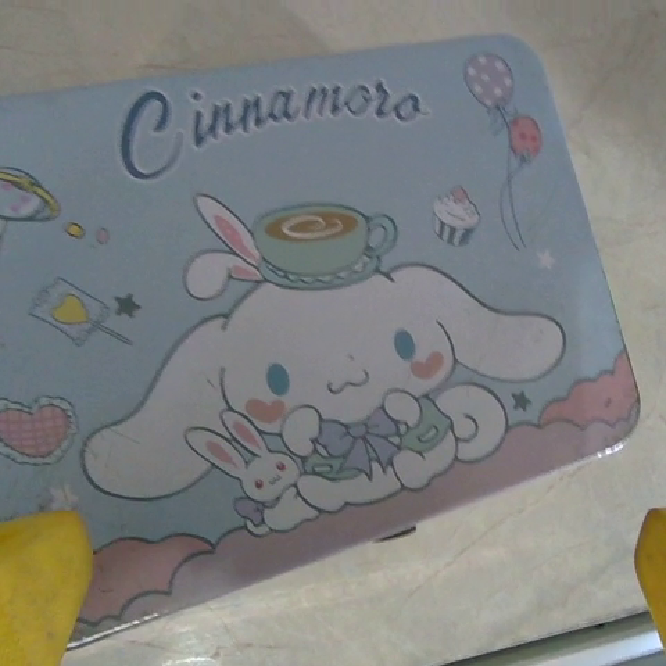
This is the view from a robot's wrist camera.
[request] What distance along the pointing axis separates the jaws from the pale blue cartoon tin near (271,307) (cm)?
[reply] It's 5.9 centimeters.
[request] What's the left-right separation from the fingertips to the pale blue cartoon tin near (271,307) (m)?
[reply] 0.023 meters to the left, more or less.
